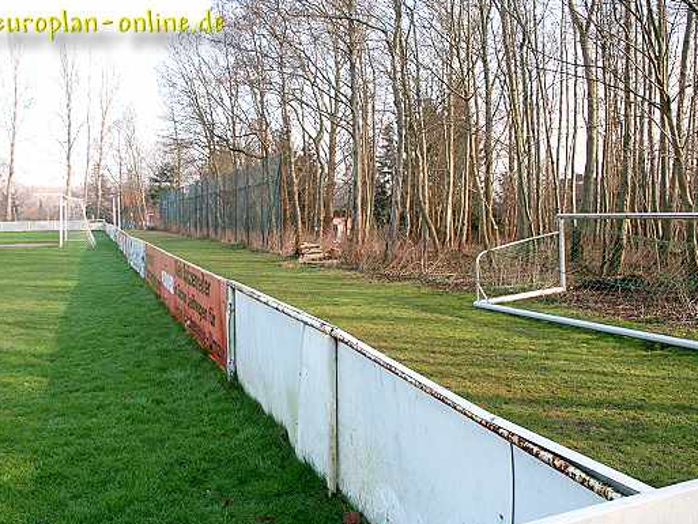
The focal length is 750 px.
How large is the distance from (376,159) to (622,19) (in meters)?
18.6

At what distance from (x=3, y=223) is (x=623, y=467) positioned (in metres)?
71.5

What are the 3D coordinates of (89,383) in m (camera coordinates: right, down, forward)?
(-2.43, 1.13, 6.94)

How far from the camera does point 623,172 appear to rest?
45.1ft

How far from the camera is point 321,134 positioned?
30.2 metres

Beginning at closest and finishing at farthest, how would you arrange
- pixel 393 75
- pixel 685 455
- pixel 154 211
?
pixel 685 455 < pixel 393 75 < pixel 154 211

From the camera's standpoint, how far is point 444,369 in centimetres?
712

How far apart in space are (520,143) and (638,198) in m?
4.97

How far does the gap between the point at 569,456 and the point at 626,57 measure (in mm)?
13668

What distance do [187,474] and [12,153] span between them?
71.2 metres

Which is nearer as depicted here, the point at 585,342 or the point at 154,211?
the point at 585,342

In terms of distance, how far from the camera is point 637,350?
318 inches

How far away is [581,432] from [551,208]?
62.4 ft

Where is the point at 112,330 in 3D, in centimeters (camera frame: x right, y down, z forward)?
(-325, 93, 1020)

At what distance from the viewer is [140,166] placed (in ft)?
245

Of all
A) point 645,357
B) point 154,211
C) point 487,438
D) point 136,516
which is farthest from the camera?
point 154,211

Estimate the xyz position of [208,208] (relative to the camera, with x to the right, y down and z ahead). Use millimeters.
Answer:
(-8106, -3069, 43019)

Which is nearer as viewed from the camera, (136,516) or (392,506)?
(392,506)

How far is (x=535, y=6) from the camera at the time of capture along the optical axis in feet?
63.1

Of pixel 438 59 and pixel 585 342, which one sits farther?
pixel 438 59

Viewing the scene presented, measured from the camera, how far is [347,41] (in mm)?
20387

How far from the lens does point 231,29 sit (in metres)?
27.2

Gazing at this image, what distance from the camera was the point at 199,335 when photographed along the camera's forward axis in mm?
8737
